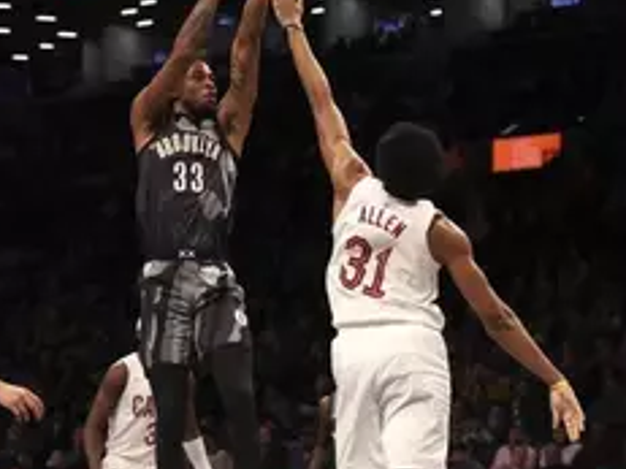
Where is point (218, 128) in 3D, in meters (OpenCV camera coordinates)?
(-0.41, -0.46, 9.43)

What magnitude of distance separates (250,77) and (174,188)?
0.61 m

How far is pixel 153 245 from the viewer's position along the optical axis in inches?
373

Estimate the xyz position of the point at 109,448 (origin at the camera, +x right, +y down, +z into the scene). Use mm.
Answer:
(-1260, 1328, 13469)

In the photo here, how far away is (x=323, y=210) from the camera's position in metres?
29.6

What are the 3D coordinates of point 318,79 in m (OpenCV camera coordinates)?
(0.02, -0.60, 8.44)

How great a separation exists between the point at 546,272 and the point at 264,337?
12.0ft

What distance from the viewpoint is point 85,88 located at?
36161 mm

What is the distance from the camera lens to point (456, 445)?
21508mm

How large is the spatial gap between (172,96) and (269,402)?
1616 cm

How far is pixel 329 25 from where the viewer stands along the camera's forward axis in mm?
33312

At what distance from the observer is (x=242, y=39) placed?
8993 millimetres

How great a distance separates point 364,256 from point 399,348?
36 centimetres

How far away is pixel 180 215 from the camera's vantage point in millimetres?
9417

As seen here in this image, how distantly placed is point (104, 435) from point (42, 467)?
483 inches

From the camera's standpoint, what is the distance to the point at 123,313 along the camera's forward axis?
97.9ft

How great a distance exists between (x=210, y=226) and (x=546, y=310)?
16.0 meters

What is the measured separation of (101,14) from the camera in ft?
117
